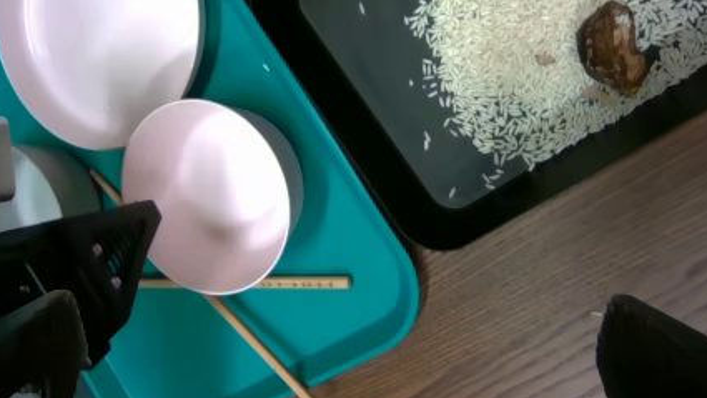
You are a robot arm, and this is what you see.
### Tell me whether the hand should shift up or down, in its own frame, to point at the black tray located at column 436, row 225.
down

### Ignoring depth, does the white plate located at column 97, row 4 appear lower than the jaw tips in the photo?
no

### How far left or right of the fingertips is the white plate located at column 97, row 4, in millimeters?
left: 175

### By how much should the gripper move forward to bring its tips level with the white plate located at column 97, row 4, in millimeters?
314

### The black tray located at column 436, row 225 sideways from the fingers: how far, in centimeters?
right: 5.5

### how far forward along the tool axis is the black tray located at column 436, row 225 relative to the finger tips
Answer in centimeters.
18.6

